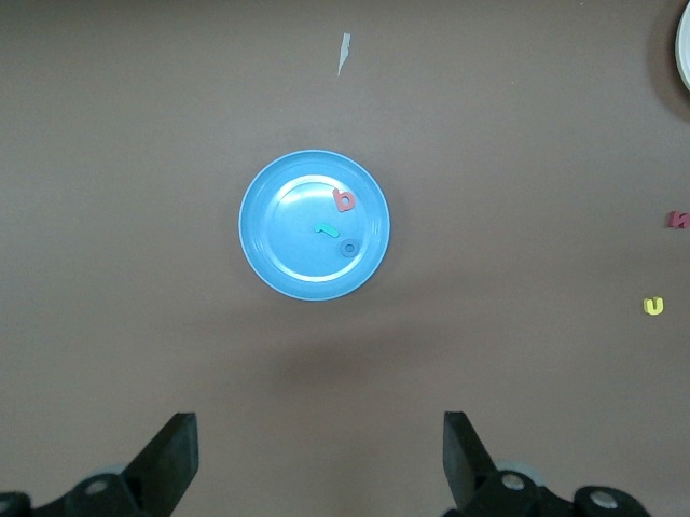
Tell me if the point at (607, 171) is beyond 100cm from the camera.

no

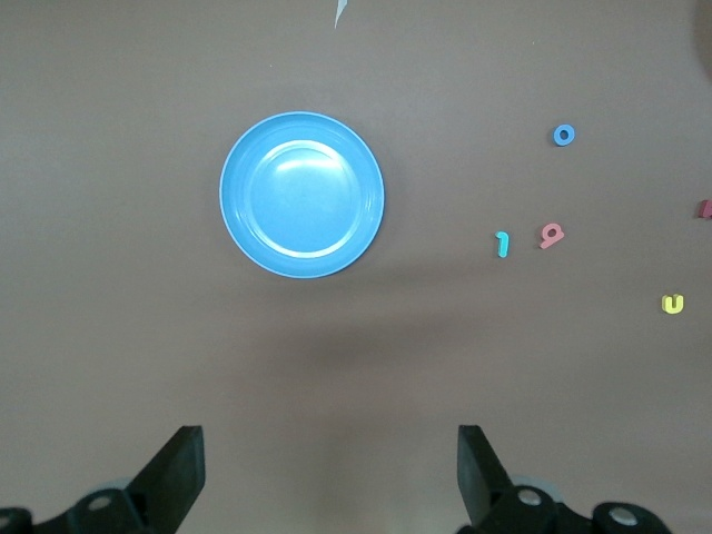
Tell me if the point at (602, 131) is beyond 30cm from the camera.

yes

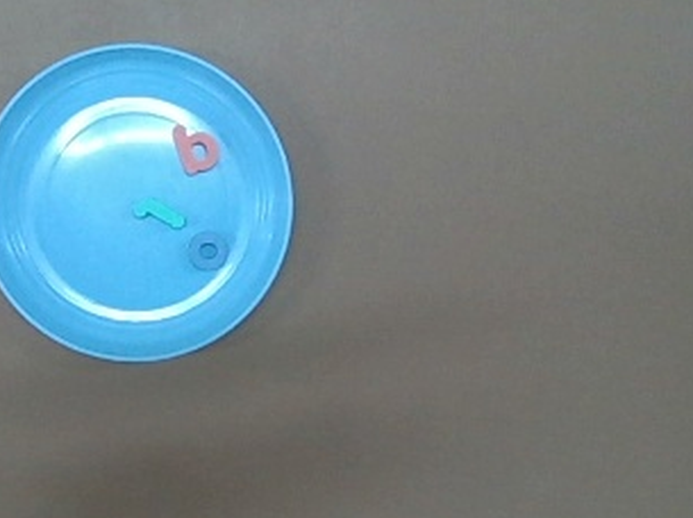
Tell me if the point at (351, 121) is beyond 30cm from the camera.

yes

